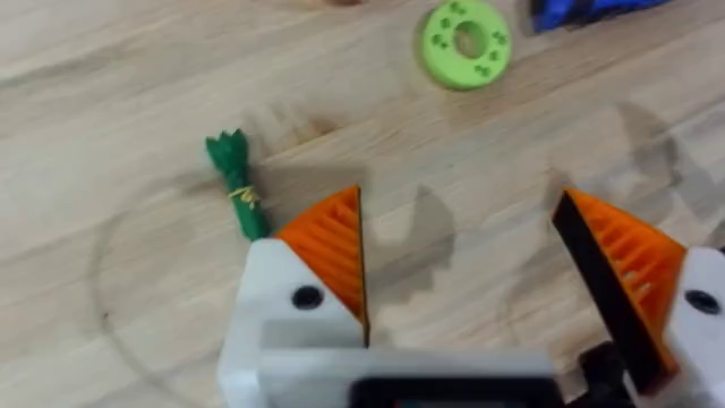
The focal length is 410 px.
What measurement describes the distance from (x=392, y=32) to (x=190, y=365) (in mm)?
384

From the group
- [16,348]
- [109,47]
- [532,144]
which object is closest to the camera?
[16,348]

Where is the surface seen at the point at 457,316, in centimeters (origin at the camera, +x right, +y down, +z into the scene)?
(9.7, 10.8, 41.0)

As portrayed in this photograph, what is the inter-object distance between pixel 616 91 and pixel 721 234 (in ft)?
0.691

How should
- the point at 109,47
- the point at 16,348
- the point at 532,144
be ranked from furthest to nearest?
the point at 532,144 → the point at 109,47 → the point at 16,348

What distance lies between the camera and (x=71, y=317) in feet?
1.121

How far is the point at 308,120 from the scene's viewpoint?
412 mm

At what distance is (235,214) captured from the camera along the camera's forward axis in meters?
0.382

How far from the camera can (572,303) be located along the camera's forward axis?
0.439m

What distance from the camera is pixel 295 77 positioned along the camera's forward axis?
1.368ft

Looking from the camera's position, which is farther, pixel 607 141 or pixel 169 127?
pixel 607 141

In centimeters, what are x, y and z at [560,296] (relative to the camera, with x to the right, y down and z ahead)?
(21.3, 9.3, 43.7)

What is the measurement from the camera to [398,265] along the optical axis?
0.406 m

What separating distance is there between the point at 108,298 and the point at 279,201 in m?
0.166

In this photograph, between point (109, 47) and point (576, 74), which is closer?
point (109, 47)

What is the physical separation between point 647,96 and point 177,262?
56.5cm

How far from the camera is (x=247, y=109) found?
0.401m

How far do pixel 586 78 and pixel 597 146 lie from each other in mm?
84

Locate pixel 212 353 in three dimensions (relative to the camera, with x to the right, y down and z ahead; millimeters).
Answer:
(-128, 126, 360)

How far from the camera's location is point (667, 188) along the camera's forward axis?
1.602 ft

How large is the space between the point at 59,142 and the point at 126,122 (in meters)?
0.057

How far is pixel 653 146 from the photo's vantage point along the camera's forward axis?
49.5 cm
